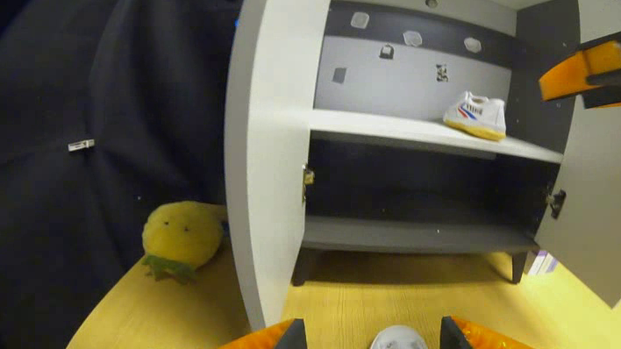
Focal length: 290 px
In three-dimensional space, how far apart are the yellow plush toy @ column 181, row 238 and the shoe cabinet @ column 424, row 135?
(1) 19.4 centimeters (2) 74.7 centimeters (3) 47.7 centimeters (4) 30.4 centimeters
(3)
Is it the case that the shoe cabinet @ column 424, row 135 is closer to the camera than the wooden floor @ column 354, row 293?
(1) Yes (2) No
(1)
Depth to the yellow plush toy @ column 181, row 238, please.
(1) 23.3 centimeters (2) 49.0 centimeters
(2)
